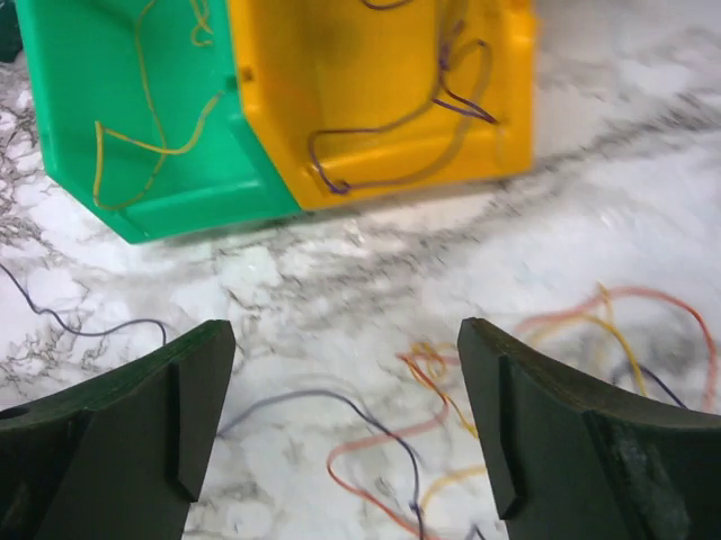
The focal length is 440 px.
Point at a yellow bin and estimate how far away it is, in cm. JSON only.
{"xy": [356, 87], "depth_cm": 25.4}
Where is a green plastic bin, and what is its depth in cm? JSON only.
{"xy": [227, 190], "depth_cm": 23.9}
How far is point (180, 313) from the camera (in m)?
0.303
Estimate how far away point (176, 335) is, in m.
0.305
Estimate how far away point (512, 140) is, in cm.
19.7
